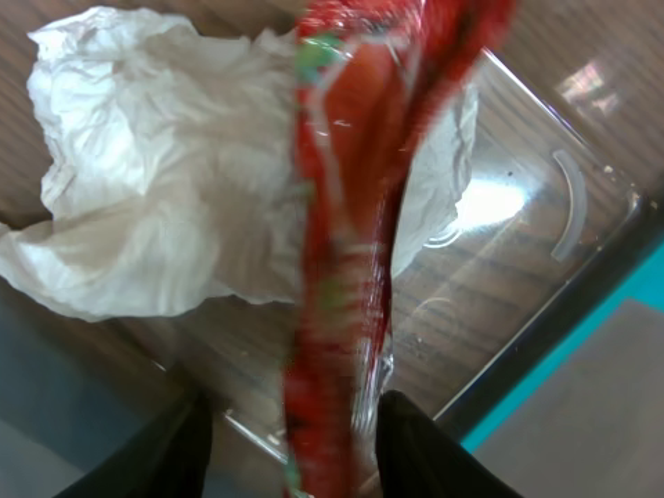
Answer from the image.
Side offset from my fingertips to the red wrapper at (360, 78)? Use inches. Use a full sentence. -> To line the gripper up with the red wrapper at (360, 78), it needs to move 0.6 in right.
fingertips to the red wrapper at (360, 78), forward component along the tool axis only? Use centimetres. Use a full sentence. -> The red wrapper at (360, 78) lies ahead of the gripper tips, along the gripper axis, by 4.3 cm.
